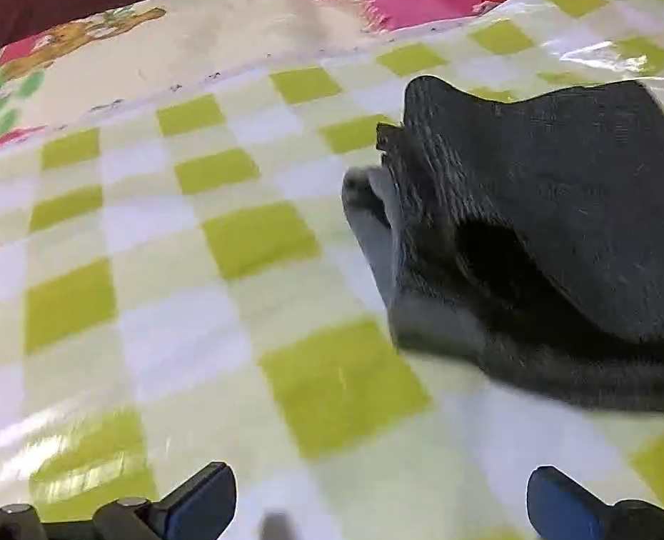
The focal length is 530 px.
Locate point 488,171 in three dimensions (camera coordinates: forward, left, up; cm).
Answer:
(20.9, -6.3, 4.2)

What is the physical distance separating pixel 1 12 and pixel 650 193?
81.94 inches

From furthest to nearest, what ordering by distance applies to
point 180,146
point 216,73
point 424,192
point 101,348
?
point 216,73 → point 180,146 → point 101,348 → point 424,192

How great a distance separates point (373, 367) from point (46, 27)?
6.490ft

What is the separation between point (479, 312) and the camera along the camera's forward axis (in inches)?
7.57

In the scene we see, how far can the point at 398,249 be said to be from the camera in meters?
0.205

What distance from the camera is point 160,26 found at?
68.4 centimetres

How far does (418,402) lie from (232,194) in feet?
0.643

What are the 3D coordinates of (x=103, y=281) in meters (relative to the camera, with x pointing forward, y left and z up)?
(0.270, 0.124, -0.003)

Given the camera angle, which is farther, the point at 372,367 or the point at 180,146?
the point at 180,146

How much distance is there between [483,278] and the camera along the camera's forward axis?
0.586 feet

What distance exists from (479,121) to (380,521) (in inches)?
7.69

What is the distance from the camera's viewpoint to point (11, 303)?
26.3cm

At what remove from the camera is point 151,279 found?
0.267 meters

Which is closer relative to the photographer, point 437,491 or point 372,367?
point 437,491

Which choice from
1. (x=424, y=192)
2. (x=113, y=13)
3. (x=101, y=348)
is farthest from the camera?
(x=113, y=13)

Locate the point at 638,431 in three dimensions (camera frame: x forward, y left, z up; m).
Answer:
(0.175, -0.119, -0.060)

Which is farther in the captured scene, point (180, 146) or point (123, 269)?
point (180, 146)

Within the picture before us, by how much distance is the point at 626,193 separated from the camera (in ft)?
0.745

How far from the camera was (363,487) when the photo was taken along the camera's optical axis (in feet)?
0.558

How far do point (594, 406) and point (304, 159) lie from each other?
10.17 inches

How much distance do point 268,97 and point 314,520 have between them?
1.264 feet

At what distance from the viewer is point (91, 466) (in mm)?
182
